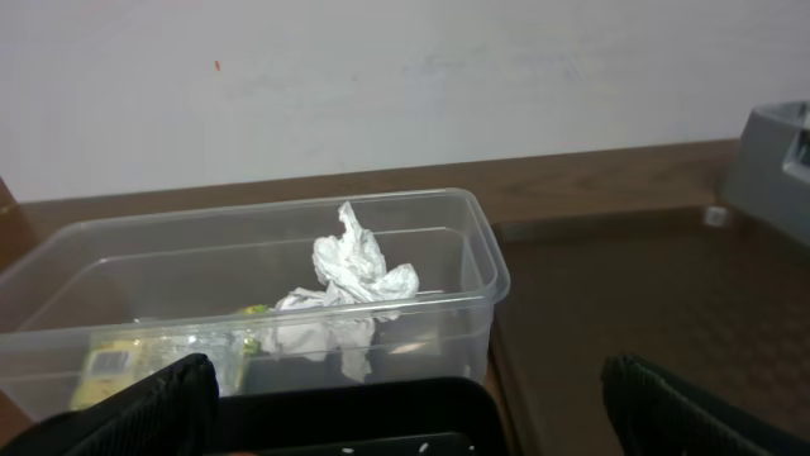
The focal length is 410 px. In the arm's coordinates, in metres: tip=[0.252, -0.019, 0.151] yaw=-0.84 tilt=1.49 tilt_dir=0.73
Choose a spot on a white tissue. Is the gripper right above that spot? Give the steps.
White tissue: at (356, 278)
Spot straight below the gripper: below the image
Offset right in the image ≈ -0.041 m
Offset up in the image ≈ 0.167 m
Image right, in the arm's axes = (cos(yaw), sin(yaw)) = (cos(-0.84), sin(-0.84)) = (0.667, -0.745)
Image up, in the arm's axes = (-sin(yaw), cos(yaw)) = (0.745, 0.667)
Move = offset right × image right + offset up × image up = -0.041 × (0.667, -0.745) + 0.167 × (0.745, 0.667) = (0.097, 0.142) m
New position = tip + move = (0.252, -0.019) + (0.097, 0.142) = (0.349, 0.123) m
Distance to move = √(0.097² + 0.142²) = 0.172 m
Lined up (within 0.02 m)? 0.172 ≥ 0.02, so no
